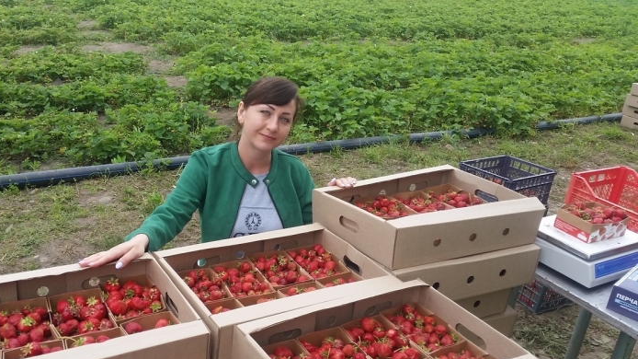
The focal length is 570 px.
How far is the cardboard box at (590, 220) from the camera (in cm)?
286.7
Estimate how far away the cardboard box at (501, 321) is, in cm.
294.9
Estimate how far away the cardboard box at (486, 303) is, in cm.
282.6
